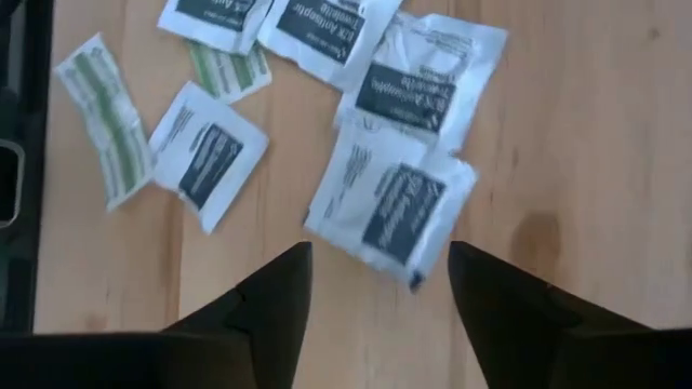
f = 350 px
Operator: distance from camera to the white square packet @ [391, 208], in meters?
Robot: Estimated at 0.139 meters.
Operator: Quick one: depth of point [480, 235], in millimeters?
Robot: The camera is 132 millimeters from point [480, 235].
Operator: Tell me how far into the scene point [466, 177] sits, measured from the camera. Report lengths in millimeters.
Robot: Roughly 133 millimeters.
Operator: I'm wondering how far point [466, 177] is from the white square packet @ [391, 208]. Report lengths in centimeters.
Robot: roughly 3.1 centimeters
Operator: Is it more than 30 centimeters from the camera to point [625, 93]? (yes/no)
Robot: No
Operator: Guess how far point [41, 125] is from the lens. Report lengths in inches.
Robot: About 7.5 inches from the camera.
